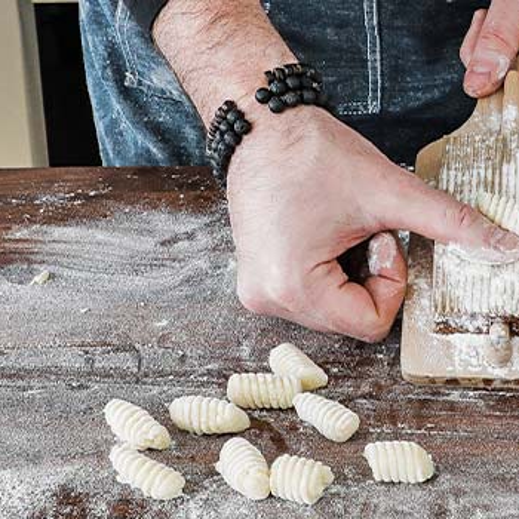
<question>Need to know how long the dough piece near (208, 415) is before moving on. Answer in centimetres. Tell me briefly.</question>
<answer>About 3.6 centimeters.</answer>
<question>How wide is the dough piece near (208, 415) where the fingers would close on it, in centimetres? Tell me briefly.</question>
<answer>Probably around 1.6 centimeters.</answer>
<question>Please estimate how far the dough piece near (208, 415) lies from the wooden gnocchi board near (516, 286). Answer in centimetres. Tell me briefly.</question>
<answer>The distance is about 15.1 centimeters.</answer>
